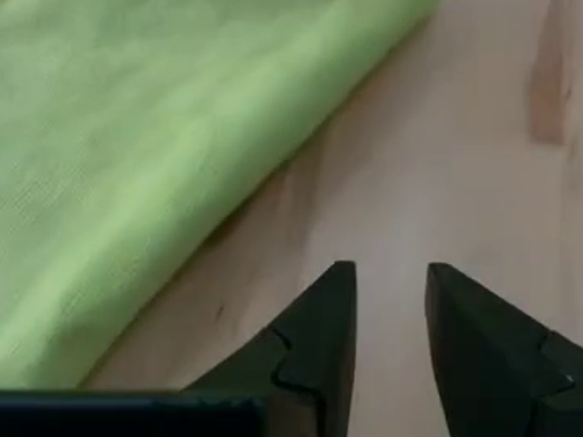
[request] Looking at this photo, what's the depth of the point at [389, 388]? (Unit: mm) Reply in plain English.
[reply] I'd estimate 151 mm.
[request] Need to know the nearer one: the point at [366, 351] or the point at [35, 160]. Reply in plain English.
[reply] Pretty sure it's the point at [366, 351].
[request] How far are the point at [422, 418] and the point at [389, 388] from each other? (Unit: mm) Reply in plain English.
[reply] Roughly 12 mm.
[request] Order the point at [286, 364] and the point at [567, 209] by distance to the camera: which is closest? Reply in plain English.
[reply] The point at [286, 364] is closest.
[request] Could you check if the point at [157, 335] is closer to the camera than 300 mm?
[reply] yes
